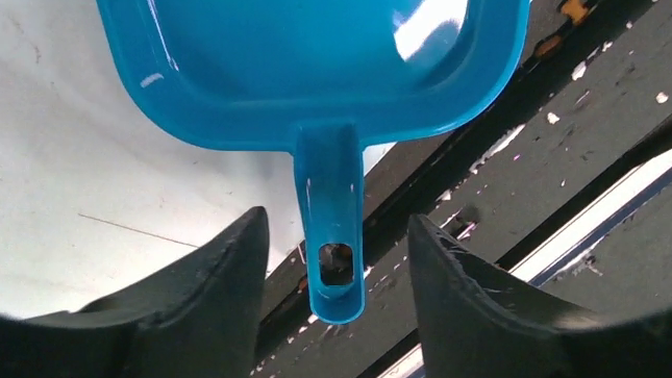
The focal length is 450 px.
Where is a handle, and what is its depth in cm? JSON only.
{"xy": [329, 150], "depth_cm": 14.0}
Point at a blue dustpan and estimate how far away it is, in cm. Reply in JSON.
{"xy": [314, 38], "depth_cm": 14.4}
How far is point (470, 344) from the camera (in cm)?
7.6
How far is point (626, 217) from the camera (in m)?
0.17
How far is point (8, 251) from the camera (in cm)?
17.5
